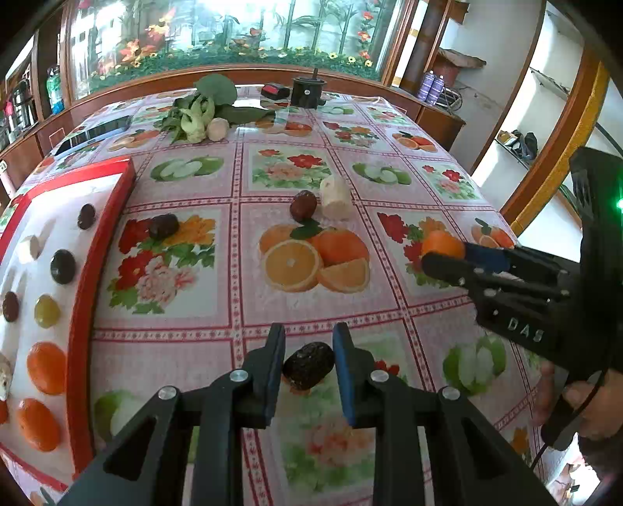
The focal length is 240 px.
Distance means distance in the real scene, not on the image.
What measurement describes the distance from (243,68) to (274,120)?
0.87 m

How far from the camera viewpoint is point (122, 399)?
9.5cm

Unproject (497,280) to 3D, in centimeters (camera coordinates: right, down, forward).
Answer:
(10.5, 0.7, 10.2)

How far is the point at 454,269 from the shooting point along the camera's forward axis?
135mm

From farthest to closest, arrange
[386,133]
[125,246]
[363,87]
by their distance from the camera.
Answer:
1. [363,87]
2. [386,133]
3. [125,246]

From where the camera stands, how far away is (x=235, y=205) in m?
0.20

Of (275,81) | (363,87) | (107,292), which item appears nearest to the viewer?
(107,292)

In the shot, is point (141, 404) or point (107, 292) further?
point (107, 292)

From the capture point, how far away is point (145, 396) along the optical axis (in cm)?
10.1

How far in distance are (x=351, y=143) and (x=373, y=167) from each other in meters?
0.07

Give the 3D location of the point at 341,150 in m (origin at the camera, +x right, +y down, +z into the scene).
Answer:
(0.047, -0.164, 0.300)

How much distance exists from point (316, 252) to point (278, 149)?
0.536 ft

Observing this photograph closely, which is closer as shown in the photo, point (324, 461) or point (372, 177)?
point (324, 461)

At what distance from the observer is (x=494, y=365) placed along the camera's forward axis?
0.15 m

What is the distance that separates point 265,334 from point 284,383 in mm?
33

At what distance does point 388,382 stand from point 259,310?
9.7cm

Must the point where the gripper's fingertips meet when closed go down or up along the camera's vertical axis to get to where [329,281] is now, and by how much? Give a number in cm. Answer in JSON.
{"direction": "up", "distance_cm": 2.6}

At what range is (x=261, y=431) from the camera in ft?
0.35

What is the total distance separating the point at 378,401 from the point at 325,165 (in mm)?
258

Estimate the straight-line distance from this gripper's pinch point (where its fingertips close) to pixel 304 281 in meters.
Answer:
0.05

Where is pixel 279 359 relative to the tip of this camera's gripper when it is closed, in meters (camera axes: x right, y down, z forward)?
(-0.011, 0.003, -0.036)

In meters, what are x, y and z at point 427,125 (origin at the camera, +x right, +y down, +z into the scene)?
(0.712, -0.853, 1.106)

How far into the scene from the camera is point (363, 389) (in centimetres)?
7.4

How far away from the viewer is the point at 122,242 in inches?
6.07

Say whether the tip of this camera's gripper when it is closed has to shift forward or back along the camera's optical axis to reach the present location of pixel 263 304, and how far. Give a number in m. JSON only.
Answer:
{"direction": "forward", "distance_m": 0.021}

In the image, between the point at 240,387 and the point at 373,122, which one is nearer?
the point at 240,387

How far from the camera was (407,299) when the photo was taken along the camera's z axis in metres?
0.17
